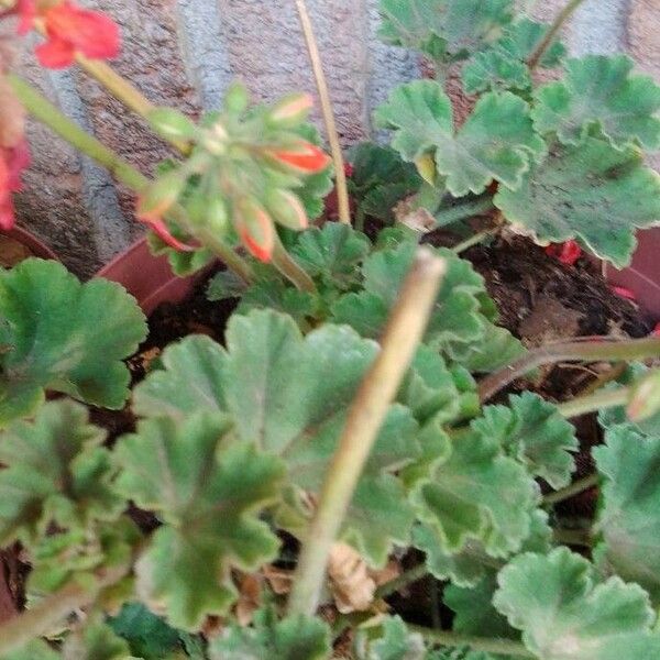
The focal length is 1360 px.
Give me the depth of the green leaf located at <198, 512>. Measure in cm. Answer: Maybe 35.3 centimeters.
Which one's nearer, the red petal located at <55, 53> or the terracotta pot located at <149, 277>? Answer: The red petal, I think.
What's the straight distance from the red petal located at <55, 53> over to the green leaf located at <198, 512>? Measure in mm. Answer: ~122 millimeters
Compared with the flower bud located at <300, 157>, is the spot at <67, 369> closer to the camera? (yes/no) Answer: No.
